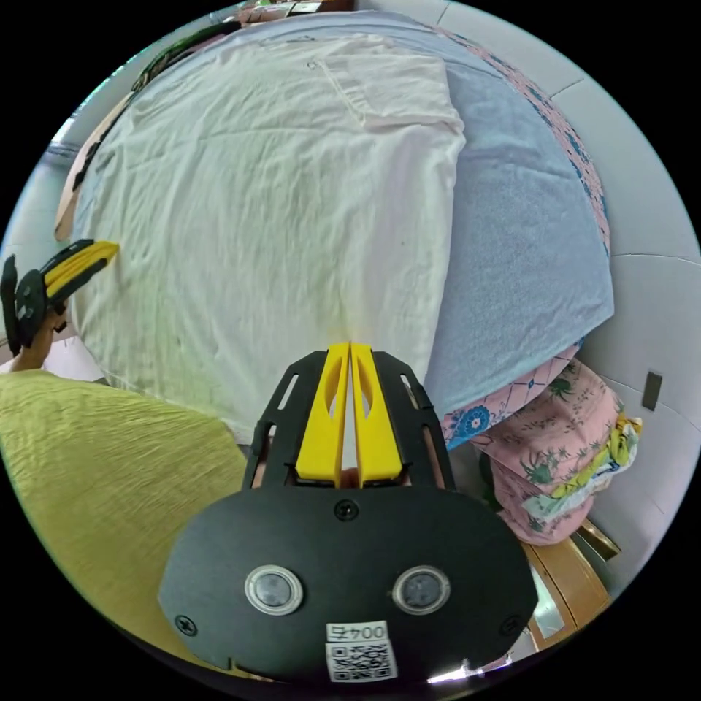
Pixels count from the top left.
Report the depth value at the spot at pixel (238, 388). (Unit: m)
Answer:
roughly 0.20 metres
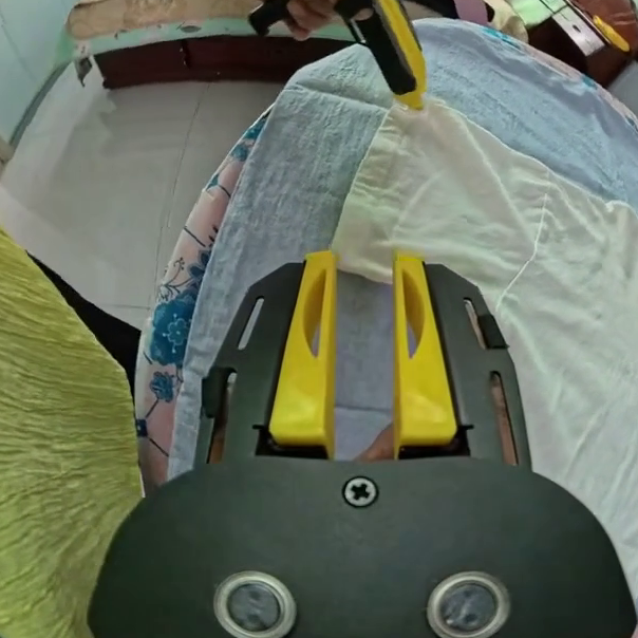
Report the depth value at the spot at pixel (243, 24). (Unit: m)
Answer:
roughly 0.77 metres
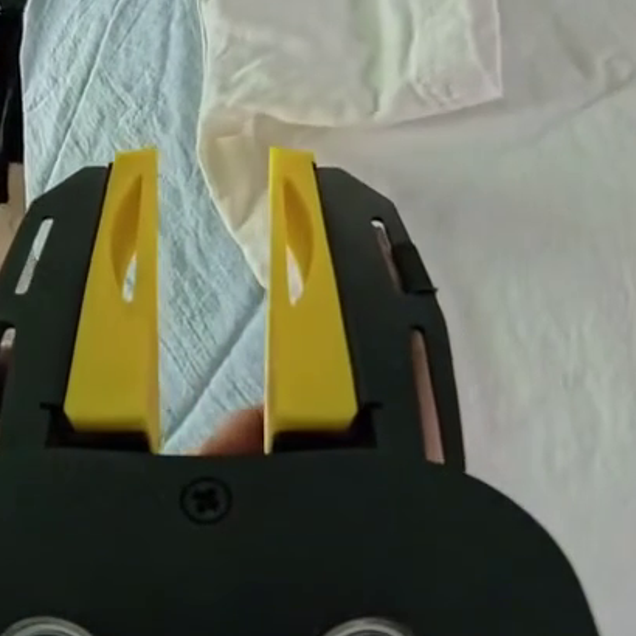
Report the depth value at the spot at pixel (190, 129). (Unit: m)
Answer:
roughly 0.24 metres
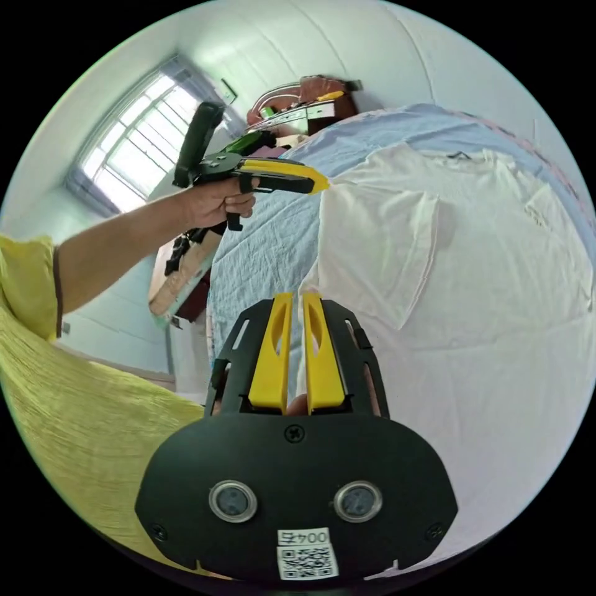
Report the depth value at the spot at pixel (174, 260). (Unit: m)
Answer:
roughly 1.29 metres
